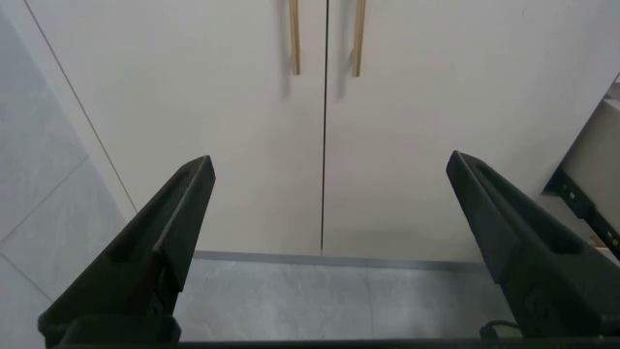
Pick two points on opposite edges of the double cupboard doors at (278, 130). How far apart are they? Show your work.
Actual size: about 80.2 cm
Endpoints: (95, 130), (578, 130)
Size in the image = 578 - 95 = 483 px
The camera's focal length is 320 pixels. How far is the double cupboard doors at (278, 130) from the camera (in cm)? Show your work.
Depth = focal length * actual size / size in the image = 320 * 80.2 / 483 = 53.1 cm
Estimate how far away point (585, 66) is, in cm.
42.8
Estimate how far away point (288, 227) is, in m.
0.678
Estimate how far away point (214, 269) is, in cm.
82.0
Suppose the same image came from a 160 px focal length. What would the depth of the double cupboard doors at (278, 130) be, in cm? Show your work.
Depth = focal length * actual size / size in the image = 160 * 80.2 / 483 = 26.6 cm
